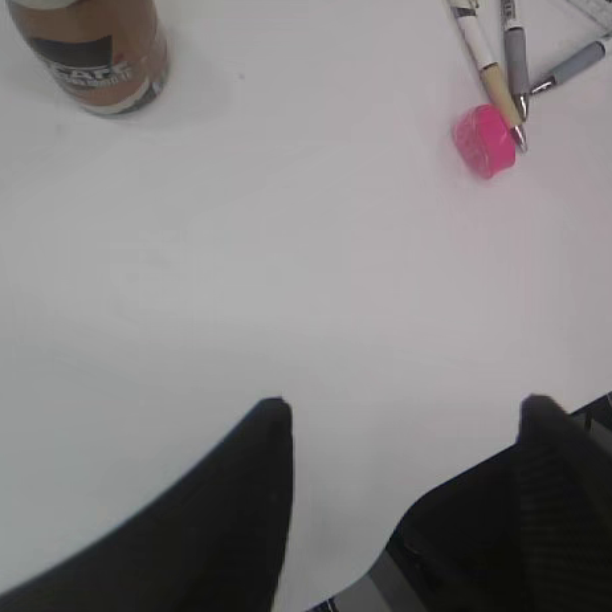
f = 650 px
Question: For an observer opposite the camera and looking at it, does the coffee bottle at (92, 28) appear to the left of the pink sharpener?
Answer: no

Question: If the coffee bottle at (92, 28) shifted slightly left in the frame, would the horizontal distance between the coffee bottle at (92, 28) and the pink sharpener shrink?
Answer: no

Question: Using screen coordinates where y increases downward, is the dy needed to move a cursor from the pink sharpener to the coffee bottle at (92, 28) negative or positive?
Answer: negative

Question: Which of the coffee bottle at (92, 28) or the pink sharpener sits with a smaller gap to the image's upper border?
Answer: the coffee bottle

